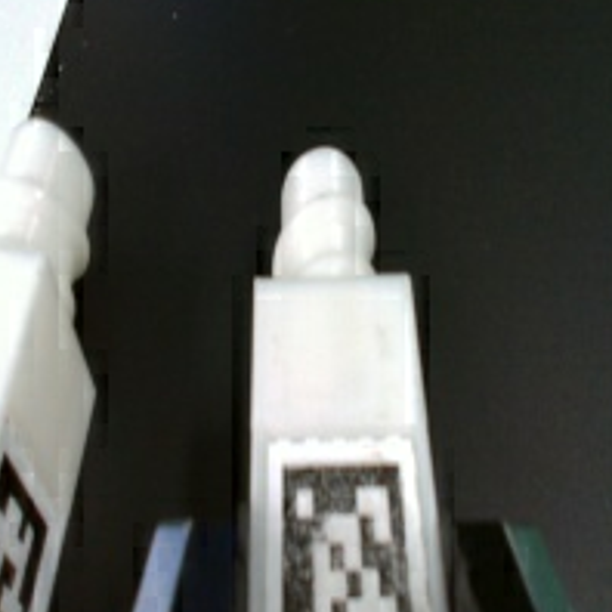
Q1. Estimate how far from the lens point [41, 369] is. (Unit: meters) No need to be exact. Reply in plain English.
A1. Roughly 0.09 m.

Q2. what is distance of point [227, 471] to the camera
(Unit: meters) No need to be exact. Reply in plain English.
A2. About 0.11 m.

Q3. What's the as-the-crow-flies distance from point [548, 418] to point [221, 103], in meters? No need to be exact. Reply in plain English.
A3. 0.11 m or so.

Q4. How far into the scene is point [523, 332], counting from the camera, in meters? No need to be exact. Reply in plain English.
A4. It's roughly 0.13 m from the lens.

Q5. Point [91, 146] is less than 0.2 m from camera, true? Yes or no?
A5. yes

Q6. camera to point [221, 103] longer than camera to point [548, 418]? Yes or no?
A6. yes

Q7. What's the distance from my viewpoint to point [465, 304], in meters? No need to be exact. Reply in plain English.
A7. 0.13 m, roughly.

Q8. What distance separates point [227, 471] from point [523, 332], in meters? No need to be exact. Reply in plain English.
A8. The distance is about 0.08 m.

